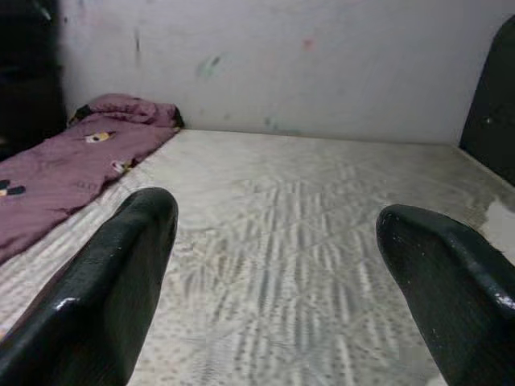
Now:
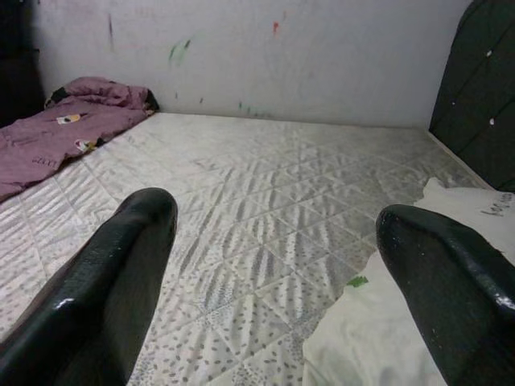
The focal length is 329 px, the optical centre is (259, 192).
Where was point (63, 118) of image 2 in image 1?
[92, 137]
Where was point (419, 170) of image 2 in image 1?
[463, 190]
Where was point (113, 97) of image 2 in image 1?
[140, 114]
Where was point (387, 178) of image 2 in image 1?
[434, 199]
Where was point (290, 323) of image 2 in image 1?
[390, 366]
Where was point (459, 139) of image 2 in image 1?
[498, 157]
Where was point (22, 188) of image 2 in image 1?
[67, 214]
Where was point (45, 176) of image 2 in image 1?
[88, 201]
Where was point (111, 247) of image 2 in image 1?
on the gripper
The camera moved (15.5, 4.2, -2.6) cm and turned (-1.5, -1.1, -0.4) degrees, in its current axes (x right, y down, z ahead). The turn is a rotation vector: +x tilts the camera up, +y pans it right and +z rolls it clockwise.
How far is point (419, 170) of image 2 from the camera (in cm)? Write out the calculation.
Same point in image 1: (463, 190)
Lens distortion: small
Without the rotation = (463, 190) rotated by (1.5, 1.1, 0.4) degrees = (472, 183)
Parallax in x = 472 − 419 = 53 px
Pixels from centre = 472 − 259 = 213 px
Depth = (focal length × move right − pixels from centre × move ahead) ÷ parallax = (329 × 15.5 − 213 × (-2.6)) ÷ 53 = (5099.5 − (-553.8)) ÷ 53 = 5653.3 ÷ 53 = 106.7 cm
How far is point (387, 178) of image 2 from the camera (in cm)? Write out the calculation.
Same point in image 1: (434, 199)
Lens distortion: small
Without the rotation = (434, 199) rotated by (1.5, 1.1, 0.4) degrees = (442, 192)
Parallax in x = 442 − 387 = 55 px
Pixels from centre = 442 − 259 = 183 px
Depth = (focal length × move right − pixels from centre × move ahead) ÷ parallax = (329 × 15.5 − 183 × (-2.6)) ÷ 55 = (5099.5 − (-475.8)) ÷ 55 = 5575.3 ÷ 55 = 101.4 cm
